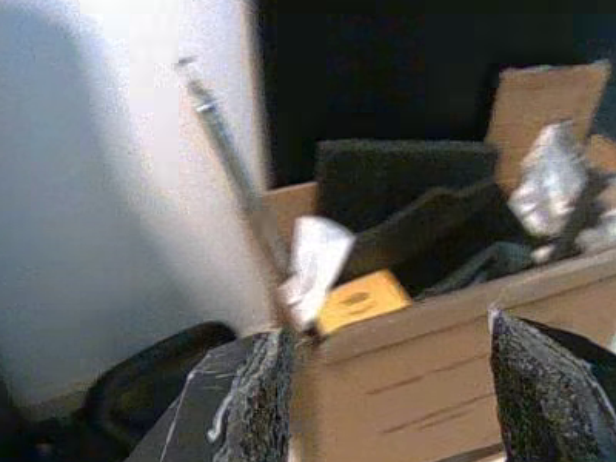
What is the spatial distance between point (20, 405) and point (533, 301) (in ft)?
2.39

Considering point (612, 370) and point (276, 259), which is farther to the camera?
point (276, 259)

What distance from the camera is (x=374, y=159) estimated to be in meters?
0.70

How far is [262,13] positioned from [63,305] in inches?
19.13

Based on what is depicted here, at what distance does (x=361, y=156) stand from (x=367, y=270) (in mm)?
126

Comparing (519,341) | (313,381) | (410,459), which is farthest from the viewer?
(410,459)

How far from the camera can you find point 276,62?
643mm

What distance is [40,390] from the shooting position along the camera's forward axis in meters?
0.91

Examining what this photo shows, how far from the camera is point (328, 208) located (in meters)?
0.72

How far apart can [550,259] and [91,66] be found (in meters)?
0.54

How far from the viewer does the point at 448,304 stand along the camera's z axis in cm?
59.3

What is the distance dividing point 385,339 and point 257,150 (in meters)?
0.31

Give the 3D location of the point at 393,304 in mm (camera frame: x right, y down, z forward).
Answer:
(88, 76, 643)

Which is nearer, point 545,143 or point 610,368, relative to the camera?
point 610,368

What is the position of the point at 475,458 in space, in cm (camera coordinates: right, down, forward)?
(23.6, 32.1, 85.4)

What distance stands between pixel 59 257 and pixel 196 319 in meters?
0.22

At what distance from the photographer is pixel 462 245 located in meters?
0.69

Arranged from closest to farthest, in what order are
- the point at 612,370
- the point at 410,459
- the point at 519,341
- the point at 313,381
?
the point at 612,370 < the point at 519,341 < the point at 313,381 < the point at 410,459

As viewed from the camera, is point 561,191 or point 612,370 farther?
point 561,191

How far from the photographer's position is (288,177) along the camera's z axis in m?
0.71

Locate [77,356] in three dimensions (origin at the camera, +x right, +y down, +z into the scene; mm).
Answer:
(-333, 182, 904)

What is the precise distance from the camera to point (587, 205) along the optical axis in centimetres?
62.0

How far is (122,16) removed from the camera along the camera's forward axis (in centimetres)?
69.0
